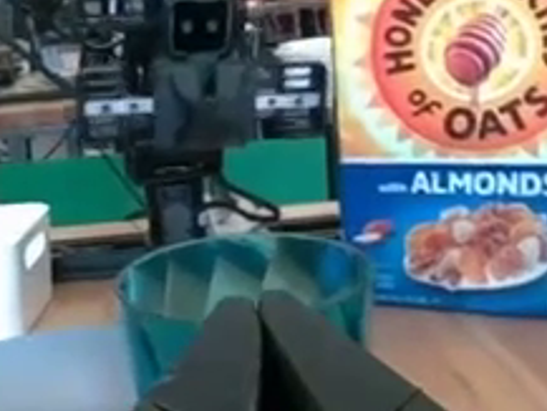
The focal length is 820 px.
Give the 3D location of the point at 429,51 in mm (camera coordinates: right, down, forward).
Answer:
(107, -108, 592)

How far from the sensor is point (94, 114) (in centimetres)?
58.1

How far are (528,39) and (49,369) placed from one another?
14.91 inches

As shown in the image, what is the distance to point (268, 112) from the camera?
614mm

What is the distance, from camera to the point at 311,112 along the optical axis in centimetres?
62.2

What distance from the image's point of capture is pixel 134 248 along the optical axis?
763mm

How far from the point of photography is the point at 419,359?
0.568 meters

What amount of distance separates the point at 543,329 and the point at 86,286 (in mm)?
381

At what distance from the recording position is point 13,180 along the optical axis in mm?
1904

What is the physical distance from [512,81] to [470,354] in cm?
18.7

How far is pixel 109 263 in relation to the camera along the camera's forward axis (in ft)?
2.457

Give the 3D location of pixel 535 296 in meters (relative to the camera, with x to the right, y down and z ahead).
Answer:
(0.184, 0.065, 0.614)

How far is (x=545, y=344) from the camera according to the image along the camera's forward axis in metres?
0.582

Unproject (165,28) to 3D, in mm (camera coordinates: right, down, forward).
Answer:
(-83, -132, 607)

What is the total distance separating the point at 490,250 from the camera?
0.616 meters
